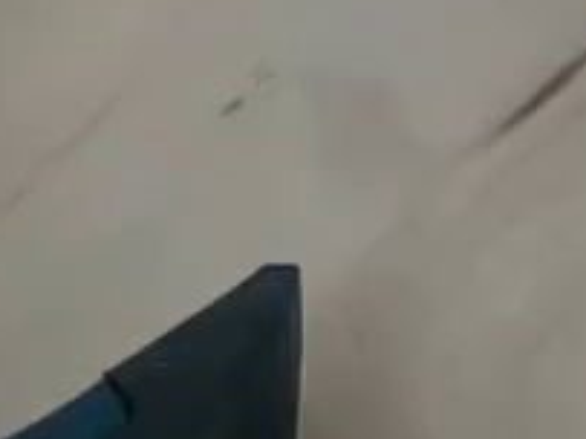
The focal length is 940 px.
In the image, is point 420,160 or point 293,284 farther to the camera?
point 420,160

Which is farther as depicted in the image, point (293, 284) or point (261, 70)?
point (261, 70)

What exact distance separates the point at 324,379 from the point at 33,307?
0.152ft

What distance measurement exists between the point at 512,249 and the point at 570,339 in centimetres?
1.6

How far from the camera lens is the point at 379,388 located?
0.141 meters

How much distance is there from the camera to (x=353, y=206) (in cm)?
15.1

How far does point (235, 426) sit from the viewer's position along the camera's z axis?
0.255 feet

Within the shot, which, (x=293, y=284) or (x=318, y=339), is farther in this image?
(x=318, y=339)

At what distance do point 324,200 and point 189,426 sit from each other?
0.085 metres

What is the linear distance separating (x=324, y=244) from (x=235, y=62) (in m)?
0.037

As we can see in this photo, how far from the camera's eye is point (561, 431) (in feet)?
0.452

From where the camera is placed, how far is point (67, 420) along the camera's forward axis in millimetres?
72

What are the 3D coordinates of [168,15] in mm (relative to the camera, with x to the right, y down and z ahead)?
(-22, -36, 166)

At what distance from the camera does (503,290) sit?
0.477 feet

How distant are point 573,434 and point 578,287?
22mm

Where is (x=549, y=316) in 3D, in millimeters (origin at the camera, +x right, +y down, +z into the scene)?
(40, 15, 144)

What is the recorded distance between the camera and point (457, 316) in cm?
14.5

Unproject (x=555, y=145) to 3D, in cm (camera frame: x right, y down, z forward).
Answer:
(4.4, -1.2, 15.3)

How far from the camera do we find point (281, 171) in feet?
0.506

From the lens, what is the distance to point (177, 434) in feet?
0.226

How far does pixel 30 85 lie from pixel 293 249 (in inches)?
2.14
